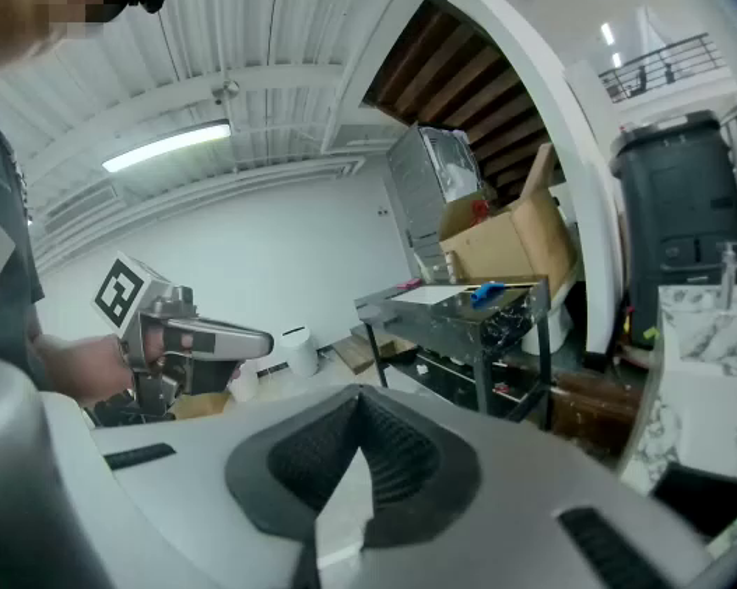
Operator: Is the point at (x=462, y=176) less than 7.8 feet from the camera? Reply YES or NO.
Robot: YES
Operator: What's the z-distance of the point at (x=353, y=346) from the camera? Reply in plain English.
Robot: It's roughly 8.8 feet from the lens.
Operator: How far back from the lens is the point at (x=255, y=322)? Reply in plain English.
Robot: Roughly 8.3 feet.
